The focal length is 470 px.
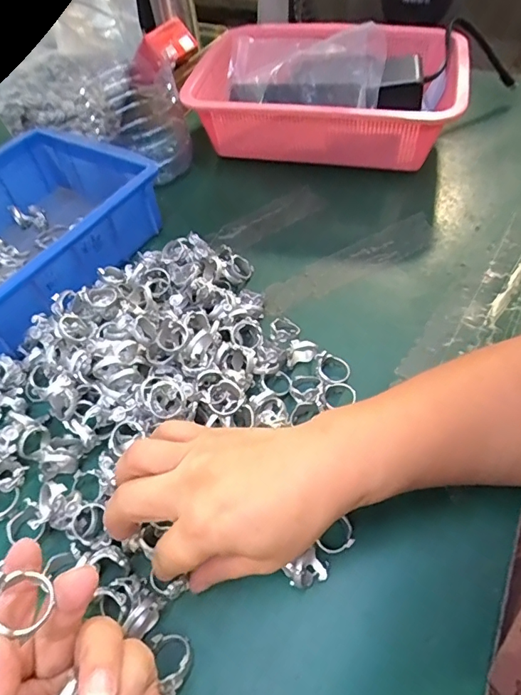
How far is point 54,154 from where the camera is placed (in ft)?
1.67

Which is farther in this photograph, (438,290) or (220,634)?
(438,290)

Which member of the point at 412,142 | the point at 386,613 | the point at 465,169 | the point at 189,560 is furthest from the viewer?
the point at 465,169

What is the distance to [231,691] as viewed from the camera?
247mm

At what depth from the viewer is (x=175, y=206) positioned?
0.52 m

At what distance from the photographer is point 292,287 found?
437mm

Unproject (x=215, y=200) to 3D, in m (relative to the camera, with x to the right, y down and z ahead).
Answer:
(-0.051, -0.165, 0.522)

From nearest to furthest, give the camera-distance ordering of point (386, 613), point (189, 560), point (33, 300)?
point (189, 560)
point (386, 613)
point (33, 300)

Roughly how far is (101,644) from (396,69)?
0.62m

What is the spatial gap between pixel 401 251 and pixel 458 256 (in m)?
0.05

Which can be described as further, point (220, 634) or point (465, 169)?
point (465, 169)

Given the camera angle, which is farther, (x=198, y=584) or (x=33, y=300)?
(x=33, y=300)

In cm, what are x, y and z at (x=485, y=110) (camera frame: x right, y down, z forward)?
(29.2, -30.9, 60.5)

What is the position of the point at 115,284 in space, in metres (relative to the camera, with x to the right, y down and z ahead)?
(-0.130, -0.056, 0.416)

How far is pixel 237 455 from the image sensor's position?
24.8cm

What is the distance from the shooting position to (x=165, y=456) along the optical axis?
9.85 inches

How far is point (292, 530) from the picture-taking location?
23.1 cm

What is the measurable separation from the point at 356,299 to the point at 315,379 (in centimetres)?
9.2

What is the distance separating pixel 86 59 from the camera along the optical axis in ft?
1.88

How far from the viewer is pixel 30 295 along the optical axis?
37.8 cm

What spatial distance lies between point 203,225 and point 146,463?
31.7cm

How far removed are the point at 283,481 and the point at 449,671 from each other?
137 millimetres

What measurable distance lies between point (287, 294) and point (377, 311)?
0.275 ft
